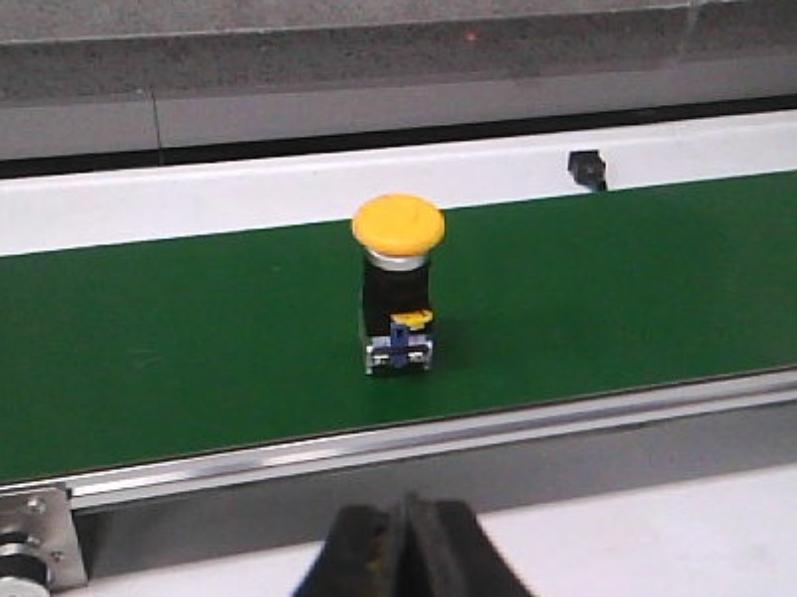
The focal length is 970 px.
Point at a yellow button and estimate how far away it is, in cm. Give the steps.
Pixel: (399, 227)
Opposite edges: (353, 224), (443, 224)
Apparent size = 443 - 353 = 90 px
Physical size: about 3.6 cm
Distance from the camera = focal length * physical size / apparent size = 970 * 3.6 / 90 = 38.8 cm
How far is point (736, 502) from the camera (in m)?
0.48
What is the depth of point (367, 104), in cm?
68.0
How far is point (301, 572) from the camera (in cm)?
44.0
